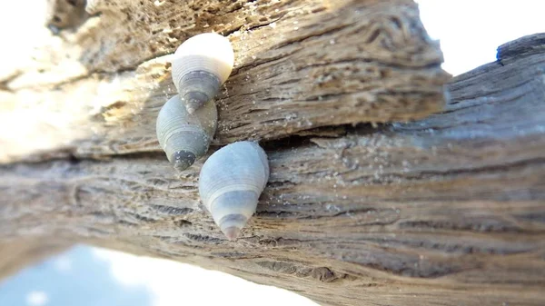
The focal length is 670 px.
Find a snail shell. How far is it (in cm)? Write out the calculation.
Pixel: (233, 184)
Opposite edges: (222, 231), (244, 142)
Size in pixels = √((244 − 222)² + (231 − 142)²) = 92 px
True size ≈ 1.7 cm
Depth = focal length × true size / size in pixels = 670 × 1.7 / 92 = 12.4 cm
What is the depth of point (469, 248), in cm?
10.9
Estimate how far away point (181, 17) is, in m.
0.138
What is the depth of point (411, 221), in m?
0.114
